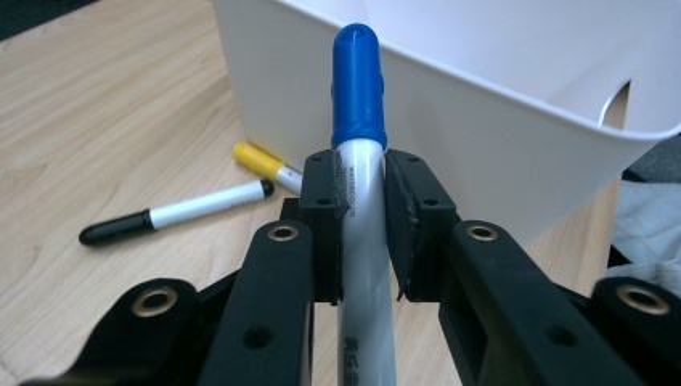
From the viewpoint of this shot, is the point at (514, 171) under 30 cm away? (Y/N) Y.
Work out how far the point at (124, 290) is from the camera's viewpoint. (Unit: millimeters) 229 mm.
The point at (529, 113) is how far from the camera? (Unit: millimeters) 140 mm.
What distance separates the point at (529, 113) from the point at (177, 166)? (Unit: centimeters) 25.9 cm.
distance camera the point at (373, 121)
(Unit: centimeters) 10.7 cm.
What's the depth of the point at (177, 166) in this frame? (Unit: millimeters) 289 mm.
